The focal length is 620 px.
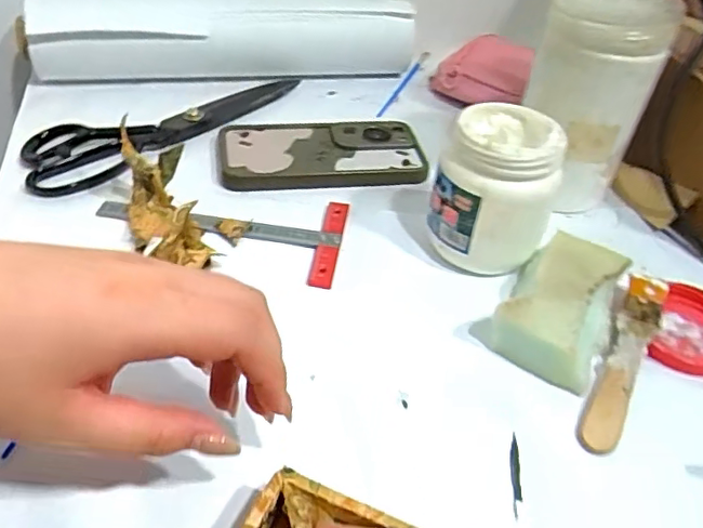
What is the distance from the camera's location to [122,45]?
0.535m

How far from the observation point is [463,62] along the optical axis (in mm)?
614

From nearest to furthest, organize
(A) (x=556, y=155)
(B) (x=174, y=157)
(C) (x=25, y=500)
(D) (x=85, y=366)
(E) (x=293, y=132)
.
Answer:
(D) (x=85, y=366) → (C) (x=25, y=500) → (A) (x=556, y=155) → (B) (x=174, y=157) → (E) (x=293, y=132)

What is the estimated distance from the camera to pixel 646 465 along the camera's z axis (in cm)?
31.9

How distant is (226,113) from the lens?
20.62 inches

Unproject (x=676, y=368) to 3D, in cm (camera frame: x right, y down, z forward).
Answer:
(19.3, 6.2, 36.8)

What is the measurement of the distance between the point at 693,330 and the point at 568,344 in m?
0.112

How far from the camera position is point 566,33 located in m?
0.410

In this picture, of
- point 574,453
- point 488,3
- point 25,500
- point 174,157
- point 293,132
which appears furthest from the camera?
point 488,3

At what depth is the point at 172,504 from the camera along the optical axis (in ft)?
0.924

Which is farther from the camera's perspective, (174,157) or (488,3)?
(488,3)

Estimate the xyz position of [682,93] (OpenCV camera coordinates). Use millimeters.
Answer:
(244, -125, 457)

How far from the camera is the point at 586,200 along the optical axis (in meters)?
0.483

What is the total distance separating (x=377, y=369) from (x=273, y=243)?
0.407 ft

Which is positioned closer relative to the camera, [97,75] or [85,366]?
[85,366]

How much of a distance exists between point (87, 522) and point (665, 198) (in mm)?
453

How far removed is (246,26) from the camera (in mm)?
582

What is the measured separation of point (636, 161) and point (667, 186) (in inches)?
1.34

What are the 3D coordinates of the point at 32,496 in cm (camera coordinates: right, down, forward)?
(-14.2, 10.4, 27.7)

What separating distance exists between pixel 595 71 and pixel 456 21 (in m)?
0.706

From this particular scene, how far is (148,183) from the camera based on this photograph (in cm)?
41.2

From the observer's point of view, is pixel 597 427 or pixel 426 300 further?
pixel 426 300
